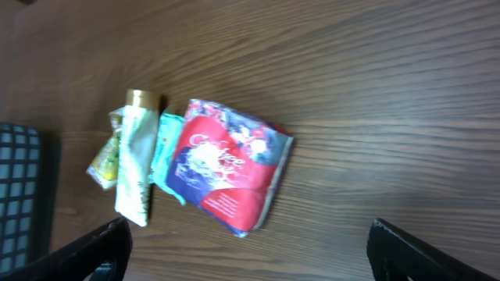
Trimming the image from the bottom edge upward, which of the gold cap at (141,98) or the packet at (233,147) stays visible longer?

the gold cap

To bring the packet at (233,147) horizontally closer to the gold cap at (141,98), is moving it rightward in the image the wrong way?

yes

To push the gold cap at (141,98) off the farther of the photo's left and right edges, which side of it do I poke, left or right?

left

Pushing a blind up over this picture from the bottom, which disappears first: the packet at (233,147) or the gold cap at (141,98)?

the packet

